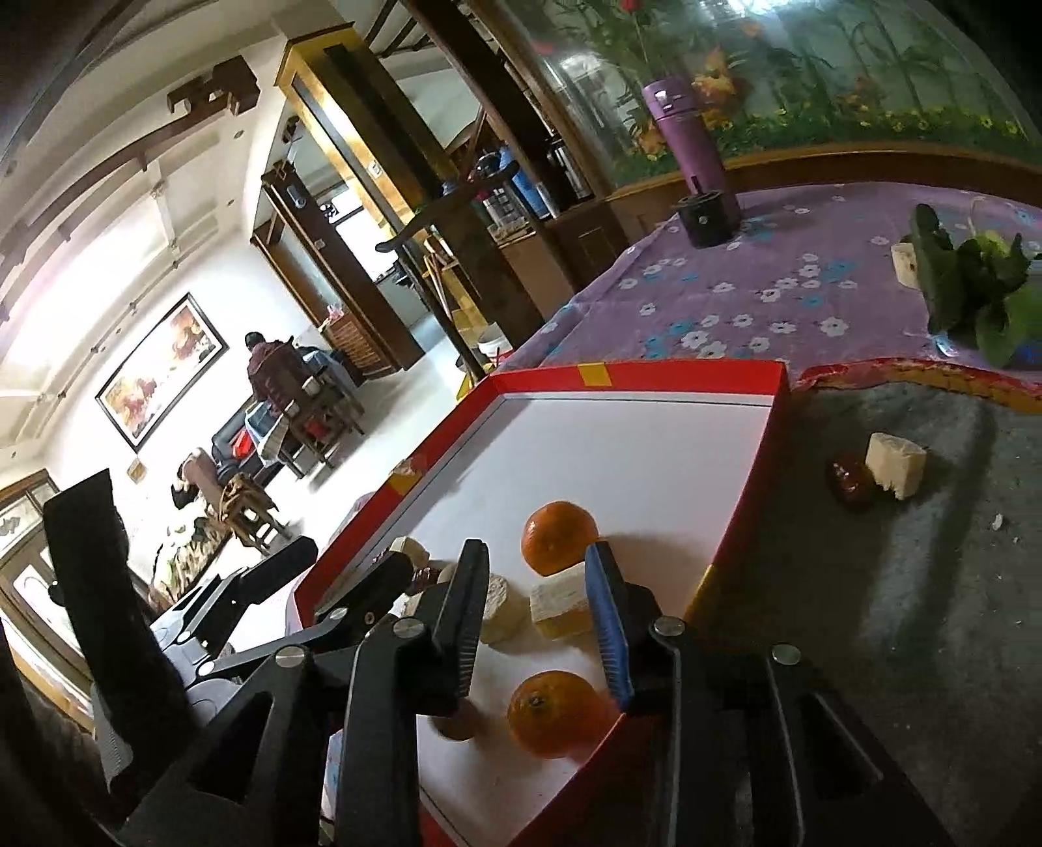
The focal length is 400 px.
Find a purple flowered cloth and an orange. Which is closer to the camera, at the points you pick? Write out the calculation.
Purple flowered cloth: pixel (805, 289), depth ≈ 25.9 cm
Orange: pixel (559, 533), depth ≈ 16.3 cm
Comparison: 16.3 < 25.9
Closer: orange
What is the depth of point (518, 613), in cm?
17.3
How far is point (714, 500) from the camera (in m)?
0.171
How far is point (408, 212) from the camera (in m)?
1.787
